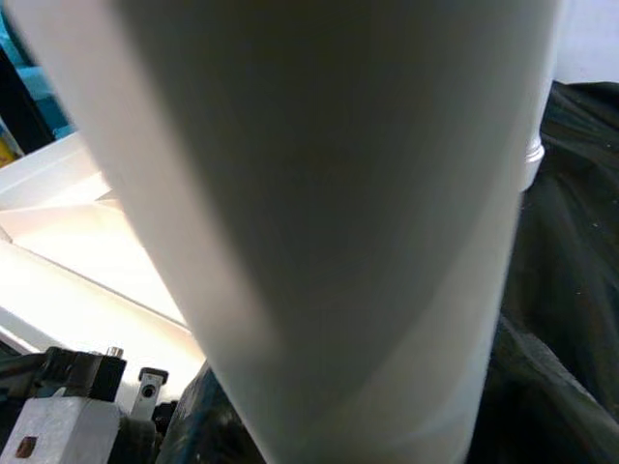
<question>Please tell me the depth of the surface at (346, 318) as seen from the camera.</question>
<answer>55 millimetres</answer>
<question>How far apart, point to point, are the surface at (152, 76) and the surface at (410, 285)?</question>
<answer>42 millimetres</answer>
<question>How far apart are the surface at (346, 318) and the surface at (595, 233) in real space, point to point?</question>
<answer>359 millimetres</answer>
